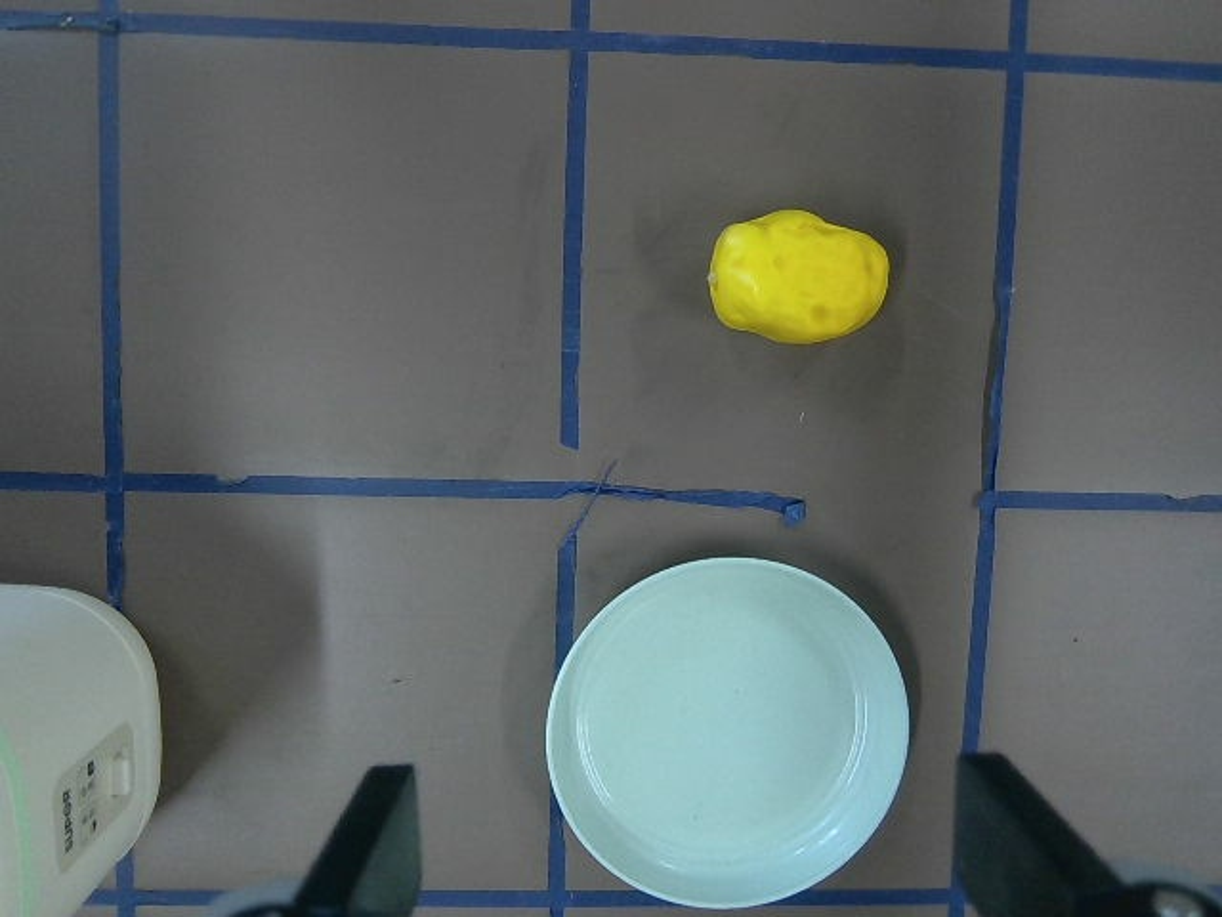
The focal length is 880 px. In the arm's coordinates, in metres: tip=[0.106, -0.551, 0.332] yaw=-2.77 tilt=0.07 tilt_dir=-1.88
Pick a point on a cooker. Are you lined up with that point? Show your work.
Cooker: pixel (67, 746)
Where the gripper would land: (614, 538)
Gap right in the image ≈ -0.241 m
Gap up in the image ≈ -0.069 m
Image right, in the arm's axes = (cos(yaw), sin(yaw)) = (cos(-2.77), sin(-2.77)) = (-0.932, -0.363)
Image up, in the arm's axes = (-sin(yaw), cos(yaw)) = (0.363, -0.932)
Move = gap right × image right + gap up × image up = -0.241 × (-0.932, -0.363) + (-0.069) × (0.363, -0.932) = (0.200, 0.152) m
New position = tip + move = (0.106, -0.551) + (0.200, 0.152) = (0.306, -0.399) m
Length of the move = √(0.200² + 0.152²) = 0.251 m
Lined up (within 0.02 m)? 0.251 ≥ 0.02, so no
